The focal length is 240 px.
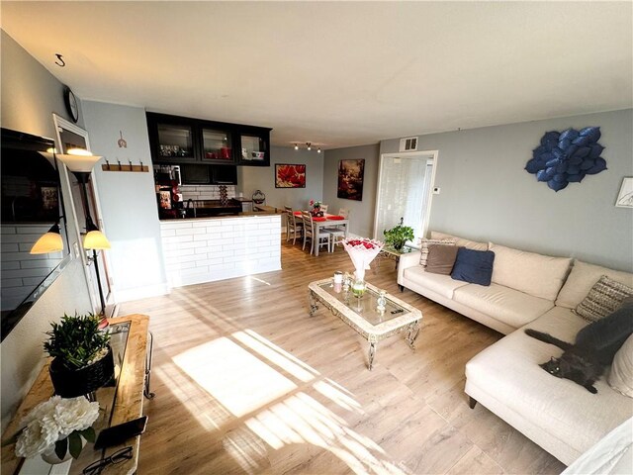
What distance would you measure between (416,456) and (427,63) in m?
2.49

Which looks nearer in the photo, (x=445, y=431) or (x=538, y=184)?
(x=445, y=431)

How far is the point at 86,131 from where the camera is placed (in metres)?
2.62

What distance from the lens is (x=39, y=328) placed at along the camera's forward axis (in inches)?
49.1

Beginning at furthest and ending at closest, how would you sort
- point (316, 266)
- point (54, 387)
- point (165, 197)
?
point (316, 266) > point (165, 197) > point (54, 387)

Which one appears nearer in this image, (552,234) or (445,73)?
(445,73)

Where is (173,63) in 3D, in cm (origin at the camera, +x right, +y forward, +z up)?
(-99, 168, 121)

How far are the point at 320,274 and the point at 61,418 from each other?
3478 millimetres

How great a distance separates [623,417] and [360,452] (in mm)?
1432

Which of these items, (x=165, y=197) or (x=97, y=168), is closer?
(x=97, y=168)

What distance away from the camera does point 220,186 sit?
203 inches

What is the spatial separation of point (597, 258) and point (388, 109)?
2.73 m

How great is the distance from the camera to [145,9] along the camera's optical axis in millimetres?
1101

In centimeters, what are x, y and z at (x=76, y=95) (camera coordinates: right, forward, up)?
(-240, 243, 142)

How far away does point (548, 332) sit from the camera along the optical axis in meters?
2.03

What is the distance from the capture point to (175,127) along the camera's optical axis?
333 centimetres

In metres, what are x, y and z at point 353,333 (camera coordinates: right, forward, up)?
(0.40, 2.63, -1.05)

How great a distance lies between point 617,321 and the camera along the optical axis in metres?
1.66

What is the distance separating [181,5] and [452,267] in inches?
137

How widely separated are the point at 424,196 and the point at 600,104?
3815 mm

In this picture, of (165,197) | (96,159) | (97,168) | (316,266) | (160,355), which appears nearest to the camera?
(96,159)

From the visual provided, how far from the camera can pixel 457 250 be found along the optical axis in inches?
126

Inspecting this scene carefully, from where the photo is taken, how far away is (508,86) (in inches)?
75.4
